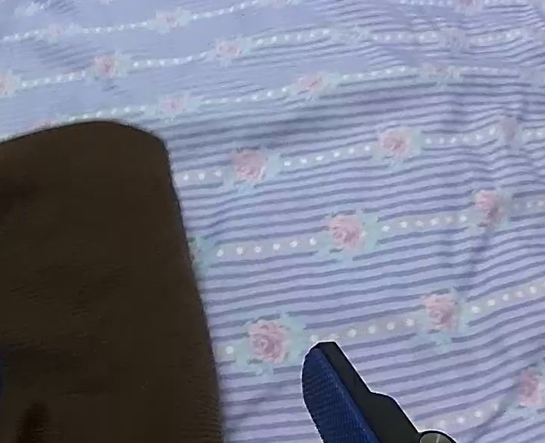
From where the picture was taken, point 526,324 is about 8.3 inches away.
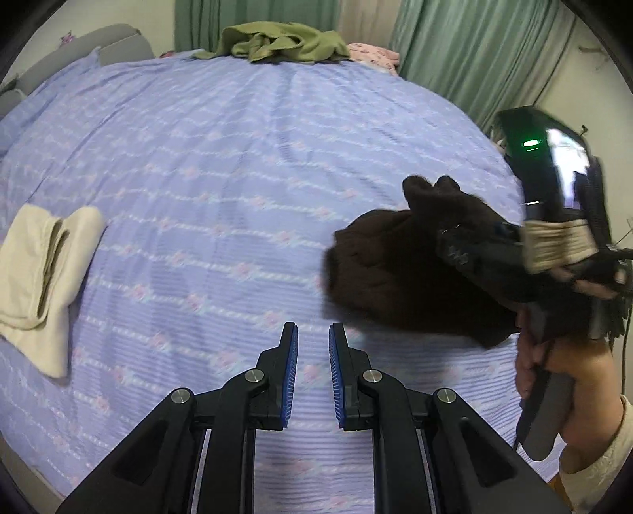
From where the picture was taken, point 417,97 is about 30.7 inches away.
